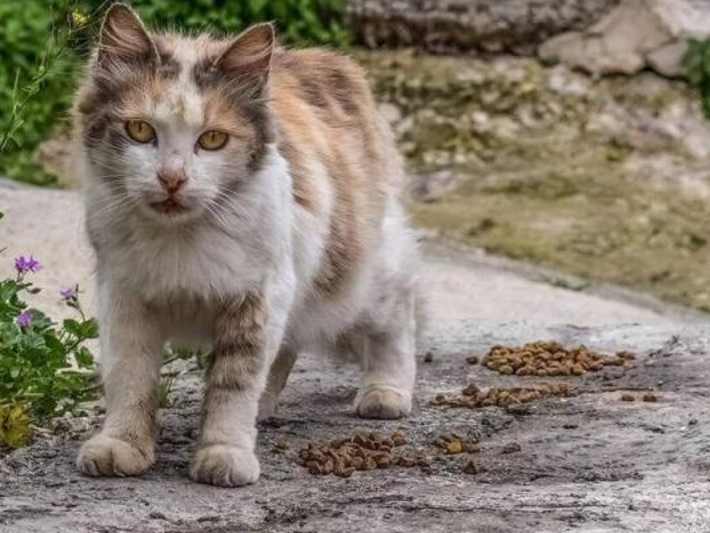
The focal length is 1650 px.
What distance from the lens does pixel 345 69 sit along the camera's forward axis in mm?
4998

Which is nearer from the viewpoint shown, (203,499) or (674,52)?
(203,499)

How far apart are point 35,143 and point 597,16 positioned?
161 inches

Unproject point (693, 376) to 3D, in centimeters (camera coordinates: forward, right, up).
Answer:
(524, 107, -35)

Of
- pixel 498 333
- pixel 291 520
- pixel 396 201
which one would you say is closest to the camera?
pixel 291 520

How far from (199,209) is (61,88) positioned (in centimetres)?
733

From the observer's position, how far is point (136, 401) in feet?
13.2

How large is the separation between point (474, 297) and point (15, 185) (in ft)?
8.49

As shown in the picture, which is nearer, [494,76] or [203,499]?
[203,499]

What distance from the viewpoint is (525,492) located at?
3891 mm

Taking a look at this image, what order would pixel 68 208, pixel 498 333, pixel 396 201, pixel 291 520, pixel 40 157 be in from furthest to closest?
pixel 40 157 > pixel 68 208 > pixel 498 333 > pixel 396 201 > pixel 291 520

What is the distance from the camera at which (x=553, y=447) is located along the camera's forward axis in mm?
4331

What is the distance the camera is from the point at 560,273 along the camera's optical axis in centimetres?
935

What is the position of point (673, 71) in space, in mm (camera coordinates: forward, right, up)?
(11677, 2248, 1378)

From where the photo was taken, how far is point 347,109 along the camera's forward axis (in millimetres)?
4897

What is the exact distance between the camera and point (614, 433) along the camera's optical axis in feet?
14.5

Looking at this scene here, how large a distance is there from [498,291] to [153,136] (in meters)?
4.92

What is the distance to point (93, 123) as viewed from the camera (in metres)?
3.93

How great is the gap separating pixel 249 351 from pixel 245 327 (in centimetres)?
6

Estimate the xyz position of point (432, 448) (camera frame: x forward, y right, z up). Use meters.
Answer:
(4.40, 0.21, -0.48)

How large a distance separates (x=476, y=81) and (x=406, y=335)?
22.1 ft

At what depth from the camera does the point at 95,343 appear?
6250 millimetres
